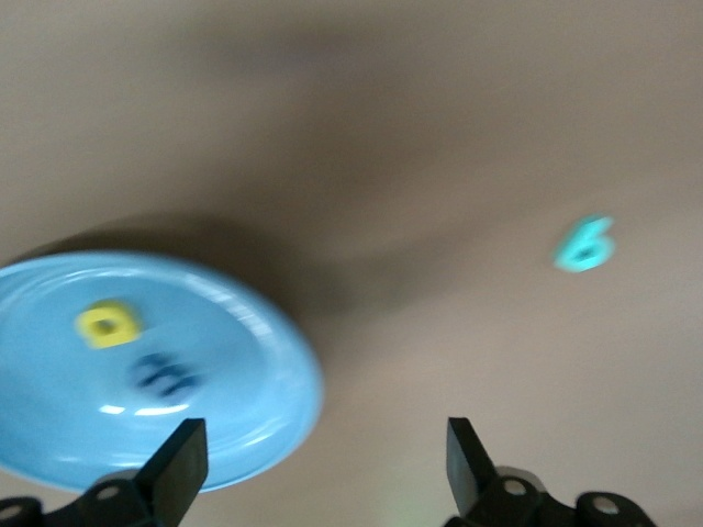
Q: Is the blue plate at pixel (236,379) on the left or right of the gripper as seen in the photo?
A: left
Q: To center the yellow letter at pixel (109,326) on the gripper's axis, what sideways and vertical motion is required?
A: left 4.8 inches, up 1.0 inches
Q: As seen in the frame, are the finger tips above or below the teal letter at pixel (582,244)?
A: below
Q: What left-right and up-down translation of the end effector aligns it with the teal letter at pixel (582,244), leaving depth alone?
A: right 5.4 inches, up 2.7 inches
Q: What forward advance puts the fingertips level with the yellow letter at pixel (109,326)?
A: 2.6 inches
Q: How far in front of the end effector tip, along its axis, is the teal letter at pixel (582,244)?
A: 3.1 inches
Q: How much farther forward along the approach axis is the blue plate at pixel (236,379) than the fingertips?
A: 3.8 inches
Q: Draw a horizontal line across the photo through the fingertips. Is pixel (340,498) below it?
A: yes
